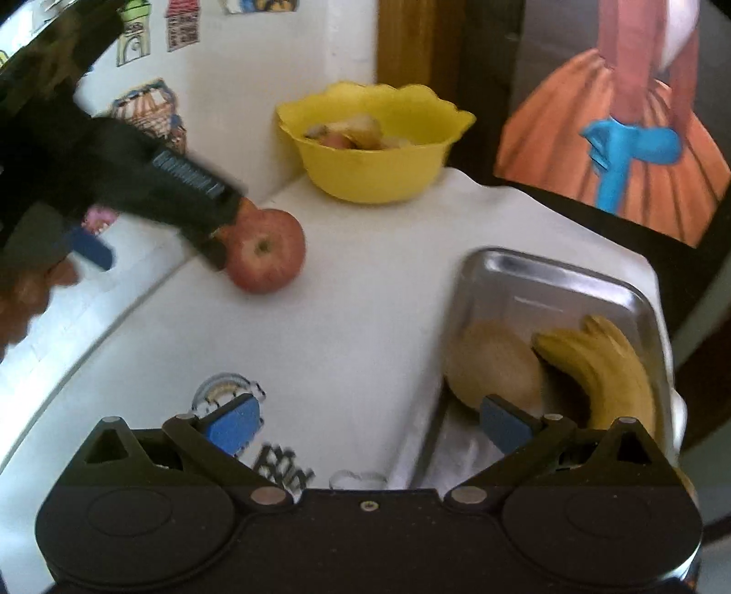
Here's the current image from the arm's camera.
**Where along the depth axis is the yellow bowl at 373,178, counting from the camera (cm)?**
about 33.3 centimeters

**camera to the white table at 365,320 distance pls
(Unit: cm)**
about 27.6 centimeters

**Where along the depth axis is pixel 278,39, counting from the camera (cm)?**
about 29.8 centimeters

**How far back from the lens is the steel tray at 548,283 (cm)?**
about 30.5 centimeters

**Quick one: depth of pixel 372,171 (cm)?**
about 32.1 centimeters

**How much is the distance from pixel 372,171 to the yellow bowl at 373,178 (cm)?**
about 1.2 centimeters

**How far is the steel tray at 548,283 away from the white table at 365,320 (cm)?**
about 18.6 centimeters

